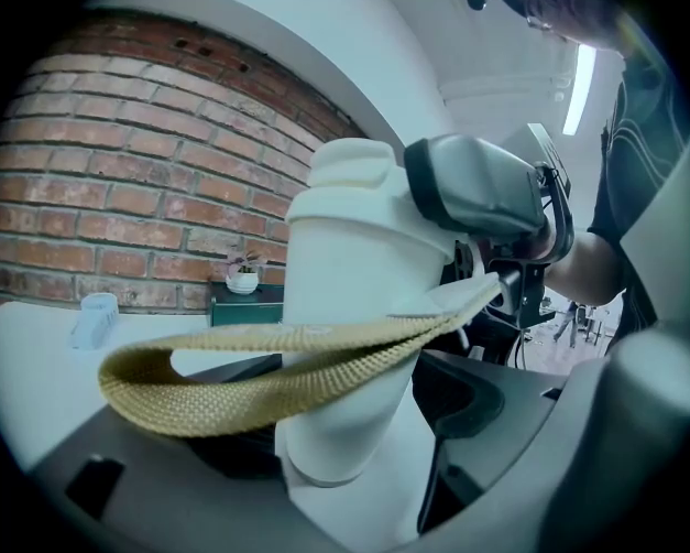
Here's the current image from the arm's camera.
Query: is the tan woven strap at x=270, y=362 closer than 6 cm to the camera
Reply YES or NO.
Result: NO
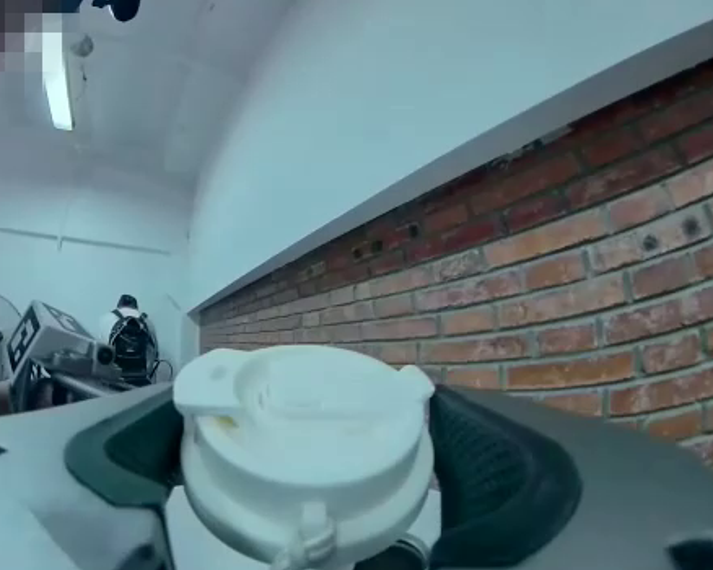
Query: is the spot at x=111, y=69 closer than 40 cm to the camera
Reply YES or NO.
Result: NO
